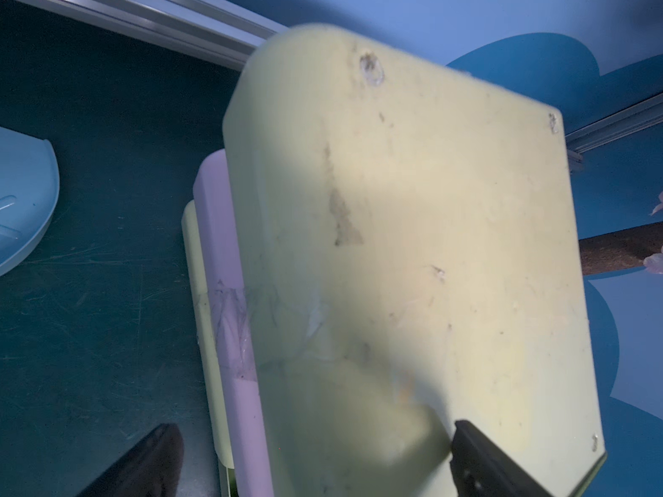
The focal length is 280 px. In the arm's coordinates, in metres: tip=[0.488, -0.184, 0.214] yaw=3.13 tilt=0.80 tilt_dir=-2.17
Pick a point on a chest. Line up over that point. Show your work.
Chest: at (399, 209)
Spot straight below the gripper: (318, 412)
Error right in the picture ≈ 0.016 m
Error up in the picture ≈ 0.062 m
Picture right, in the arm's axes = (cos(yaw), sin(yaw)) = (cos(3.13), sin(3.13)) = (-1.000, 0.012)
Picture up, in the arm's axes = (-sin(yaw), cos(yaw)) = (-0.012, -1.000)
Move = error right · picture right + error up · picture up = 0.016 · (-1.000, 0.012) + 0.062 · (-0.012, -1.000) = (-0.017, -0.062) m
Target = tip + move = (0.488, -0.184) + (-0.017, -0.062) = (0.471, -0.246) m
Distance to move = √((-0.017)² + (-0.062)²) = 0.064 m
Lined up to begin with (within 0.02 m)? 0.064 ≥ 0.02, so no
